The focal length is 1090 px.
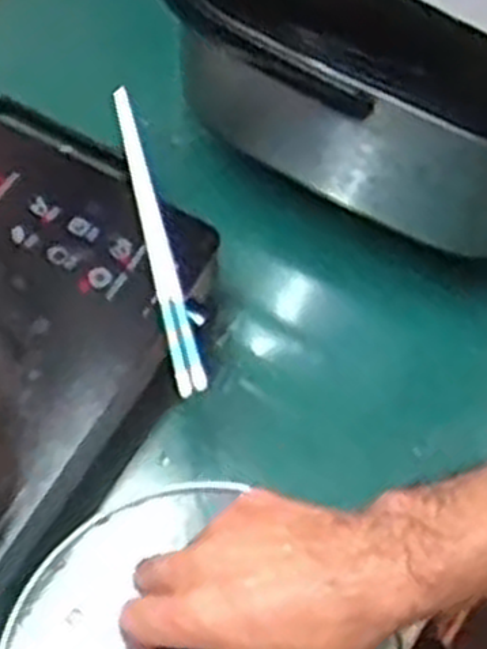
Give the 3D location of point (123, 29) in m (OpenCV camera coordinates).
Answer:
(-0.120, -0.294, 1.088)

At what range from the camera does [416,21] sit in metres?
0.609

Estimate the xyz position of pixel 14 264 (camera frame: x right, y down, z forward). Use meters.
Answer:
(-0.152, -0.040, 0.723)

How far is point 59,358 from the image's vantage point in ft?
2.306

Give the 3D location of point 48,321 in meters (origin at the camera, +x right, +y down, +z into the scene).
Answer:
(-0.127, -0.002, 0.710)

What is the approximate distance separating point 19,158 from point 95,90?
1.119 feet

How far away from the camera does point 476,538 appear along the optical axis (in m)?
0.455

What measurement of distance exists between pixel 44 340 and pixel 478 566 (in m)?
0.349

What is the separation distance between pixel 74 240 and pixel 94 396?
11.1 centimetres

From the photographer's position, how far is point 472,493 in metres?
0.466

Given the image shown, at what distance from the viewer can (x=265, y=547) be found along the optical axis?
1.605ft

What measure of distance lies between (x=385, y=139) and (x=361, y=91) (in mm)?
42

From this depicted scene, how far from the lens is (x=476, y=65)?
61.4cm

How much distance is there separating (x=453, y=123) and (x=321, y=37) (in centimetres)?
9.4

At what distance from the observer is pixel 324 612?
18.30 inches

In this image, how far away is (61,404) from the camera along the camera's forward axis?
0.689 meters

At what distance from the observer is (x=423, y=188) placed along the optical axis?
71.0 centimetres
